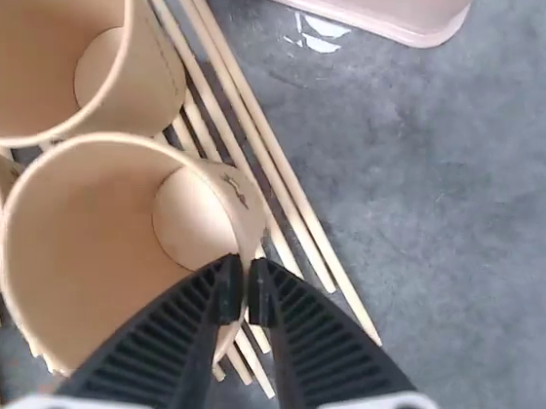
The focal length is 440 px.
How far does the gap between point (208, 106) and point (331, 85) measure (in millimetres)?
60

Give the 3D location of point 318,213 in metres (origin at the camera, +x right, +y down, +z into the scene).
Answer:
(0.022, 0.004, 0.212)

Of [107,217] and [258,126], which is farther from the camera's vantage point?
[258,126]

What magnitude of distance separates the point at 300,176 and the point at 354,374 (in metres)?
0.134

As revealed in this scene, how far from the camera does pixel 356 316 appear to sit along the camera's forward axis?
0.211m

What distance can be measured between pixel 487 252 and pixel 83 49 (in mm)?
213

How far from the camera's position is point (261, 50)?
0.211 metres

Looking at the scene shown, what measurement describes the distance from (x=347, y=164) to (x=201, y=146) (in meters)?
0.072

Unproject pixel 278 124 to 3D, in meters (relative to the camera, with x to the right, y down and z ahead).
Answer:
(0.003, -0.039, 0.212)

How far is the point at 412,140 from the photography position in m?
0.205

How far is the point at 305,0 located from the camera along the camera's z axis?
0.655ft

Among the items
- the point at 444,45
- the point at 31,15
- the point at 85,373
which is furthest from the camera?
the point at 444,45

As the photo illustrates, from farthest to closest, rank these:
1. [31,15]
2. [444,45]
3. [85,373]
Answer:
[444,45], [31,15], [85,373]

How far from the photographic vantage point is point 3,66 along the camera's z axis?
0.166m

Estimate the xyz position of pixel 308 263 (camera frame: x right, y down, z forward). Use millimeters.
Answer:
(17, 29, 214)

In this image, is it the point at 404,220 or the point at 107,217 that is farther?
the point at 404,220

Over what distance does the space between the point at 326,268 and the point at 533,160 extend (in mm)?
107

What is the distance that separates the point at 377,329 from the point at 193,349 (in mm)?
139

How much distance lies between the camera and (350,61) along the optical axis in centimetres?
20.6

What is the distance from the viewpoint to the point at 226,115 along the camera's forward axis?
21.5cm

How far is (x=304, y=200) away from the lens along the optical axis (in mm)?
209

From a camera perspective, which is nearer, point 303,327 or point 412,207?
point 303,327

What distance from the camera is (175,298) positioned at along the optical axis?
0.109 metres
